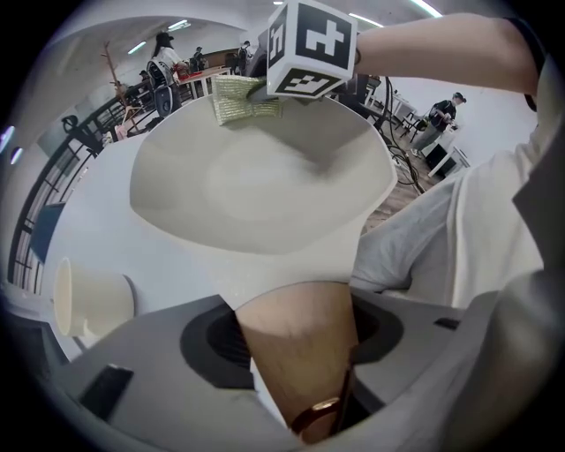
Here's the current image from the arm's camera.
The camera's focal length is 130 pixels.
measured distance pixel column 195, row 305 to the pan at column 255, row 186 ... 6.6 inches
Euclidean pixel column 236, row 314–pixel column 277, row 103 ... 12.2 inches
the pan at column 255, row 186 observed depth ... 7.7 inches
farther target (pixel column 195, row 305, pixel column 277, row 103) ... Pixel column 277, row 103
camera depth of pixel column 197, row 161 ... 6.9 inches
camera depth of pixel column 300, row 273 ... 3.3 inches
